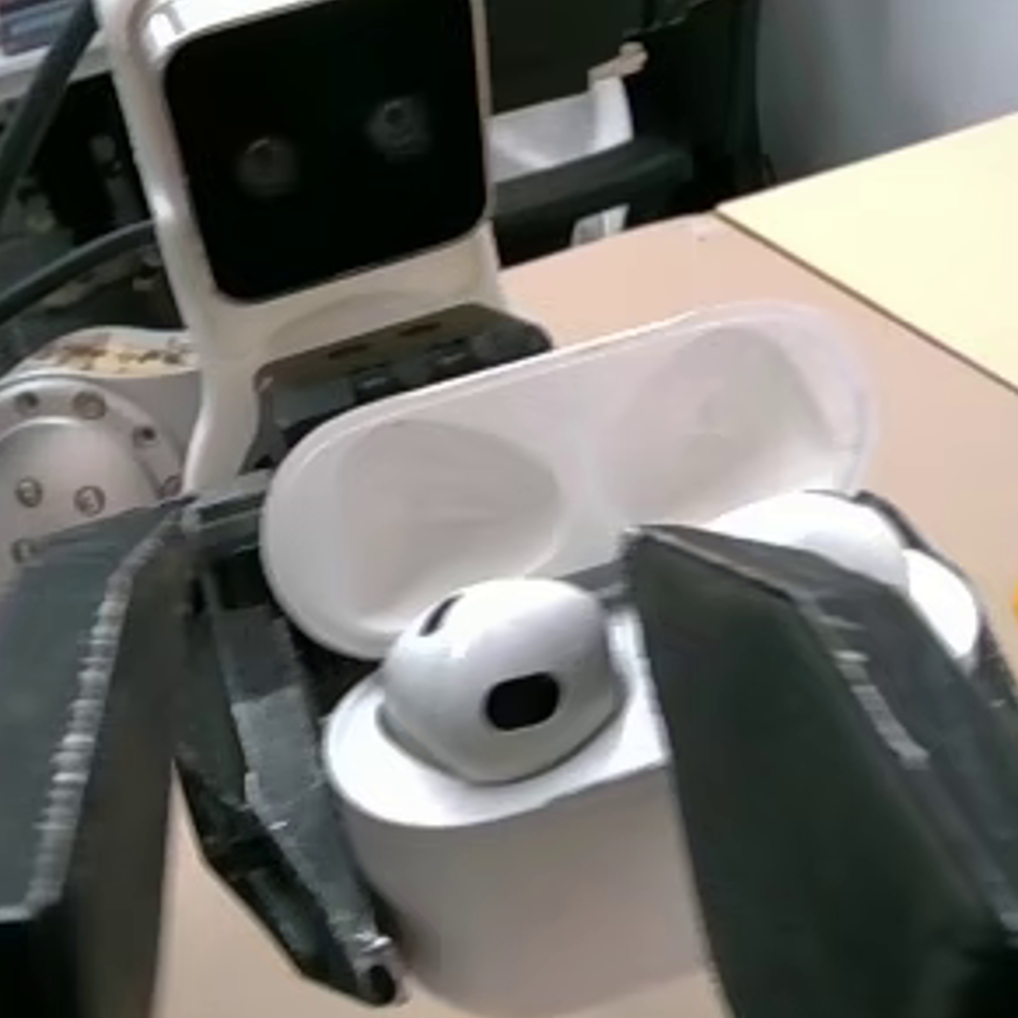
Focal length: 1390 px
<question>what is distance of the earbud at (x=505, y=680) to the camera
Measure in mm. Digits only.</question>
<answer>108</answer>
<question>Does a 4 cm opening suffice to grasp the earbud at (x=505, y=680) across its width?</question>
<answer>Yes</answer>
